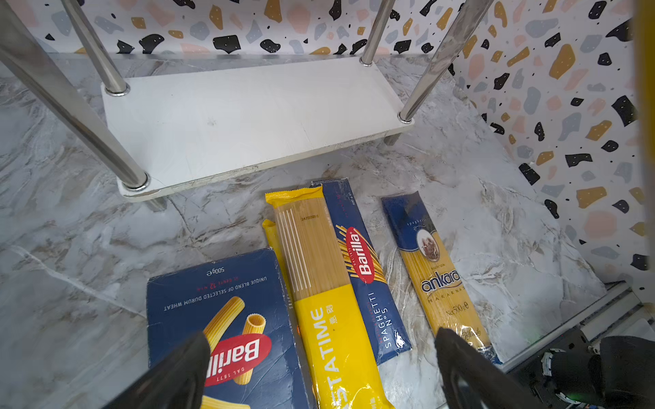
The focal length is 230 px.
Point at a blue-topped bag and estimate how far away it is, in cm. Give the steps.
Location: (439, 276)
Endpoints: (415, 292), (458, 272)
Size in the image = √((458 - 415)² + (292 - 272)²) = 47 px
Real size ≈ 8.3 cm
Distance from the camera = focal length × real size / size in the image = 230 × 8.3 / 47 = 40.6 cm
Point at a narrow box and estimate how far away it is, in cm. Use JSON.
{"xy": [365, 270], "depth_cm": 33.8}
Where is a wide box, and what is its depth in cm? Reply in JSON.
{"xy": [227, 304], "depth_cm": 25.4}
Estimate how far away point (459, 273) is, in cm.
41.8
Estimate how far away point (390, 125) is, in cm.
44.2
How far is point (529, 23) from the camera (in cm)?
56.3
